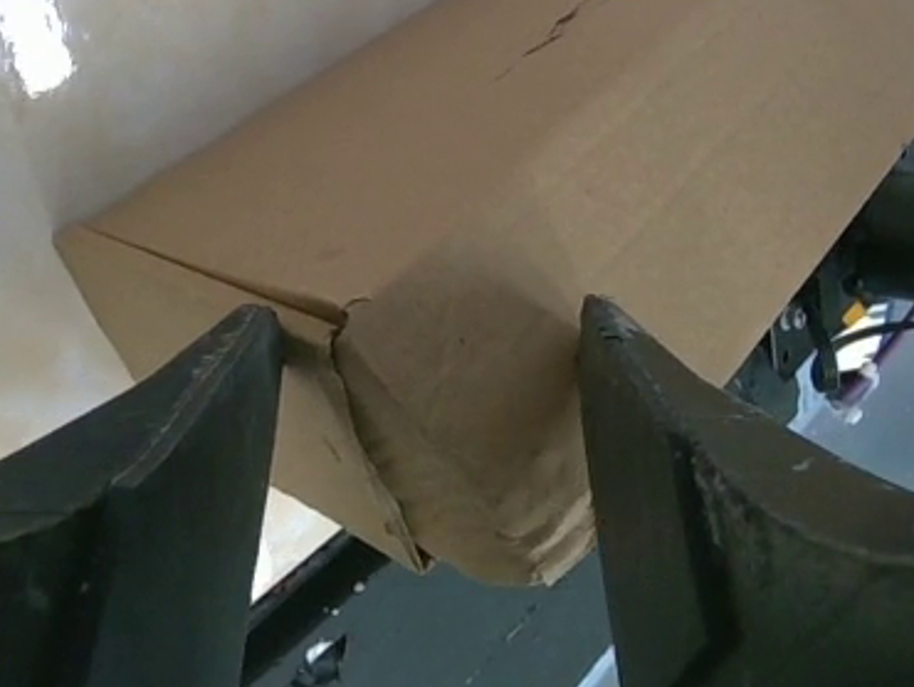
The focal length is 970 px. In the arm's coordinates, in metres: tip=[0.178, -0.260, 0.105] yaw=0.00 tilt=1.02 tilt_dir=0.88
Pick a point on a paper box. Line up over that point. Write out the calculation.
Paper box: at (606, 102)
Where the gripper would land: (426, 325)
Offset right in the image ≈ 0.044 m
Offset up in the image ≈ 0.033 m
Image right, in the arm's axes = (cos(yaw), sin(yaw)) = (cos(0.00), sin(0.00)) = (1.000, 0.000)
Image up, in the arm's axes = (-sin(yaw), cos(yaw)) = (0.000, 1.000)
Move = offset right * image right + offset up * image up = 0.044 * (1.000, 0.000) + 0.033 * (0.000, 1.000) = (0.044, 0.033) m
Goal = tip + move = (0.178, -0.260) + (0.044, 0.033) = (0.222, -0.227) m
Distance to move = sqrt(0.044^2 + 0.033^2) = 0.055 m
Lined up before moving (within 0.02 m)? 0.055 >= 0.02, so no
